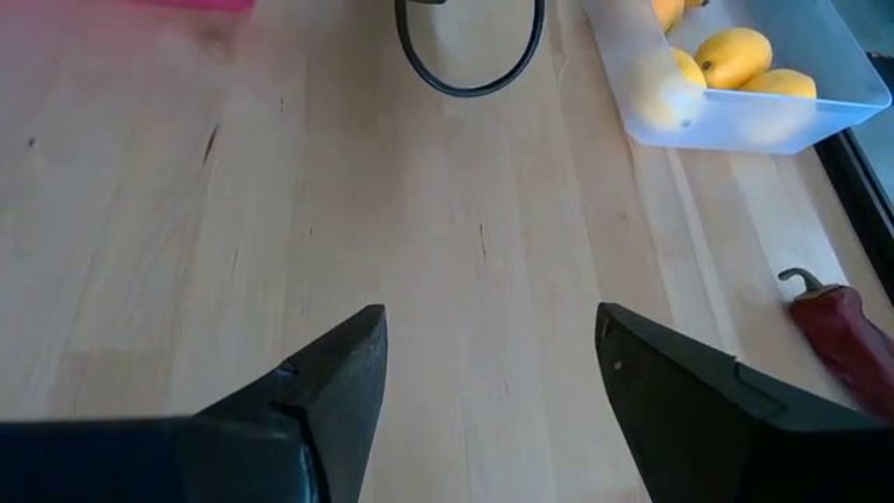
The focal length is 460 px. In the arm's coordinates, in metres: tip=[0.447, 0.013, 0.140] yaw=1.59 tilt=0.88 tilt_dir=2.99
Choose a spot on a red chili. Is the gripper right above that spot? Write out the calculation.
Red chili: at (852, 347)
Spot straight below the gripper: (410, 418)
Error right in the image ~ 0.269 m
Error up in the image ~ 0.046 m
Image right, in the arm's axes = (cos(yaw), sin(yaw)) = (cos(1.59), sin(1.59)) = (-0.019, 1.000)
Image up, in the arm's axes = (-sin(yaw), cos(yaw)) = (-1.000, -0.019)
Move = error right * image right + error up * image up = 0.269 * (-0.019, 1.000) + 0.046 * (-1.000, -0.019) = (-0.051, 0.268) m
Target = tip + move = (0.447, 0.013) + (-0.051, 0.268) = (0.396, 0.281) m
Distance to move = sqrt((-0.051)**2 + 0.268**2) = 0.273 m
Lined up (within 0.02 m)? 0.273 >= 0.02, so no
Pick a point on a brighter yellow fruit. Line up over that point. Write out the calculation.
Brighter yellow fruit: at (734, 56)
Spot straight below the gripper: (410, 418)
Error right in the image ~ 0.235 m
Error up in the image ~ 0.267 m
Image right, in the arm's axes = (cos(yaw), sin(yaw)) = (cos(1.59), sin(1.59)) = (-0.019, 1.000)
Image up, in the arm's axes = (-sin(yaw), cos(yaw)) = (-1.000, -0.019)
Move = error right * image right + error up * image up = 0.235 * (-0.019, 1.000) + 0.267 * (-1.000, -0.019) = (-0.271, 0.230) m
Target = tip + move = (0.447, 0.013) + (-0.271, 0.230) = (0.176, 0.243) m
Distance to move = sqrt((-0.271)**2 + 0.230**2) = 0.355 m
Lined up before moving (within 0.02 m)? 0.355 >= 0.02, so no
